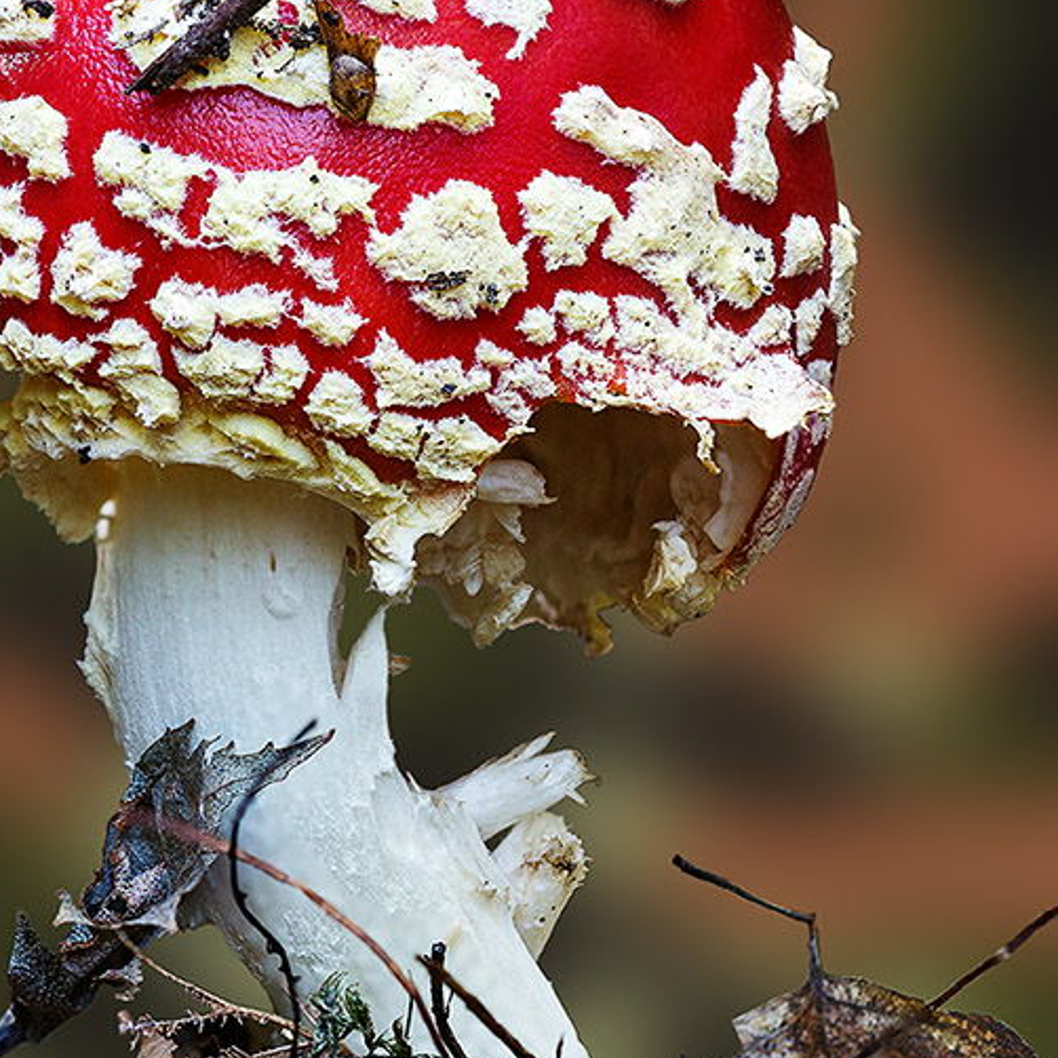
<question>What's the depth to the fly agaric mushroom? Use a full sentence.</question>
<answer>The picture puts the fly agaric mushroom at a depth of 0.213 m.</answer>
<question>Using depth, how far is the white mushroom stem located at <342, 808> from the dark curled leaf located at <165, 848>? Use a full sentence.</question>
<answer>The dark curled leaf located at <165, 848> lies at a distance from the white mushroom stem located at <342, 808> of about 0.016 m.</answer>
